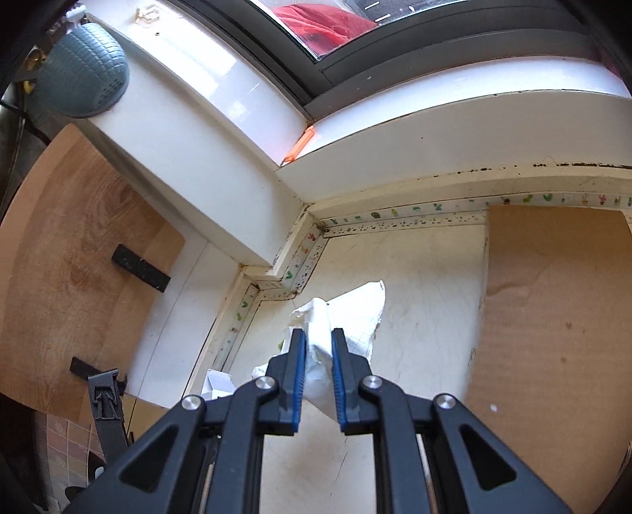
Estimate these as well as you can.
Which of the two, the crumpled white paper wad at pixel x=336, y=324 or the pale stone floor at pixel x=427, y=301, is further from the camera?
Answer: the pale stone floor
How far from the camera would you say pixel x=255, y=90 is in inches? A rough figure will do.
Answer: approximately 10 inches
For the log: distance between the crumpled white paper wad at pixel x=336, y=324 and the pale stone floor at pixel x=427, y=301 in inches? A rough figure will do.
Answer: approximately 4 inches
